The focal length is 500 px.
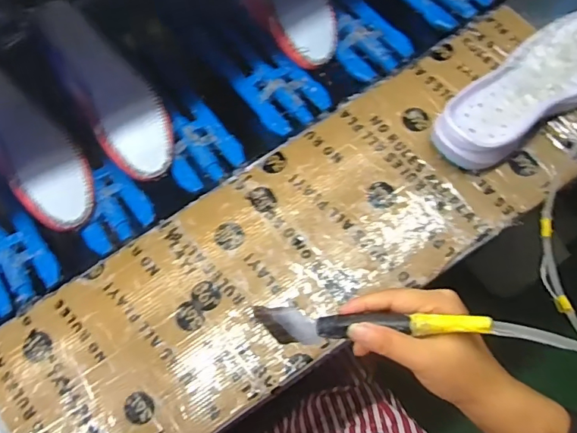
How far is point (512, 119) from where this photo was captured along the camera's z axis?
60.9 centimetres

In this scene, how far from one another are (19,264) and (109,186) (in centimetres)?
15.1

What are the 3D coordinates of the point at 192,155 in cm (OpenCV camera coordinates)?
(-13.0, -8.0, 67.1)

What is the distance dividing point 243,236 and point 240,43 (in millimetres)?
327

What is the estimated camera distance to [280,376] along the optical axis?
0.51m

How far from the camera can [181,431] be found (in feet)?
1.62

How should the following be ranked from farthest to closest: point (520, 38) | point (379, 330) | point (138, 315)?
point (520, 38) → point (138, 315) → point (379, 330)

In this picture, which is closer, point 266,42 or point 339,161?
point 339,161

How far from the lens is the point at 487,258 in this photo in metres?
1.35

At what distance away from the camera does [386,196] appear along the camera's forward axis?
0.60 metres

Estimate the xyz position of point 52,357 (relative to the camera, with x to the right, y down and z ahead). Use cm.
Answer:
(-26.2, 15.6, 52.6)

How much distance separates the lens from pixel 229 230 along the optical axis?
22.95 inches

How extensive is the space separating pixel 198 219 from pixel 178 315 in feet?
0.39

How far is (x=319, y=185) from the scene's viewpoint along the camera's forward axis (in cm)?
60.4

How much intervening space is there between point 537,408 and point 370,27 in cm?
57.6

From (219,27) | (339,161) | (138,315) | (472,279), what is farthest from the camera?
(472,279)

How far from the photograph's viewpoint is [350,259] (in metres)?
0.57

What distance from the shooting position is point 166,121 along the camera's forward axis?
65.7cm

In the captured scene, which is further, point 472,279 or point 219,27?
point 472,279

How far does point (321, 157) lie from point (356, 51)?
0.21m

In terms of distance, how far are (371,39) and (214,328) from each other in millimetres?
466

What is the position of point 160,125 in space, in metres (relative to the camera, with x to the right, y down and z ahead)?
(-0.169, -0.117, 0.652)

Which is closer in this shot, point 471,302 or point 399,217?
point 399,217
